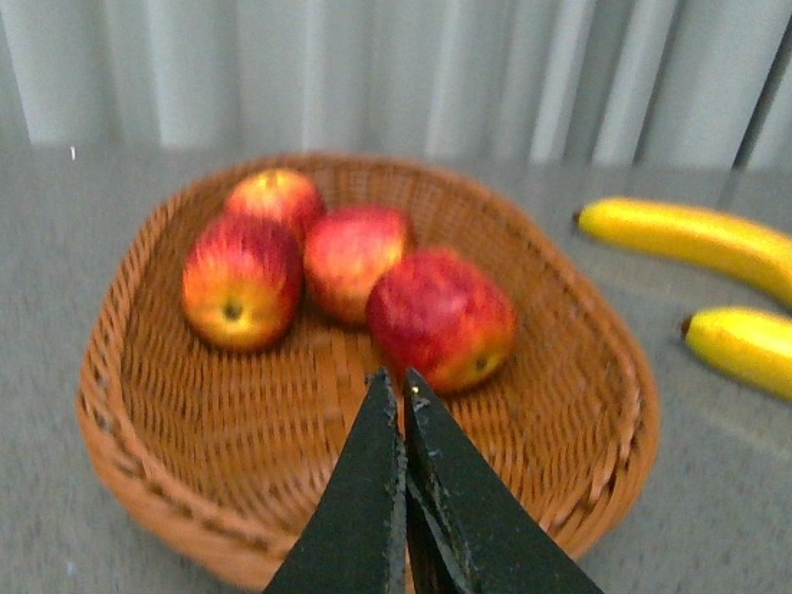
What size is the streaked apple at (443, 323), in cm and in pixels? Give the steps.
Physical size ≈ 6.9 cm
Edge pixels: (398, 263), (483, 377)
Size in the image = √((483 − 398)² + (377 − 263)²) = 142 px
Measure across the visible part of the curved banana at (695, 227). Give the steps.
Physical size ≈ 4.4 cm
Edge pixels: (684, 258), (703, 207)
Size in the image = √((703 − 684)² + (258 − 207)²) = 54 px
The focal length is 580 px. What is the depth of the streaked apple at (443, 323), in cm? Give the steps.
Distance = focal length × physical size ÷ size in the image = 580 × 6.9 ÷ 142 = 28.2 cm
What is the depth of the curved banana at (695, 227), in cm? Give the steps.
Distance = focal length × physical size ÷ size in the image = 580 × 4.4 ÷ 54 = 47.3 cm
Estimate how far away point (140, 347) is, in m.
0.26
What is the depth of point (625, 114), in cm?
63.1
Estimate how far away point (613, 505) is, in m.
0.18
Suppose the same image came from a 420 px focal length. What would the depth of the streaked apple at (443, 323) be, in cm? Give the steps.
Distance = focal length × physical size ÷ size in the image = 420 × 6.9 ÷ 142 = 20.4 cm
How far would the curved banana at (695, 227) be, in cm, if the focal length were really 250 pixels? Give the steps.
Distance = focal length × physical size ÷ size in the image = 250 × 4.4 ÷ 54 = 20.4 cm
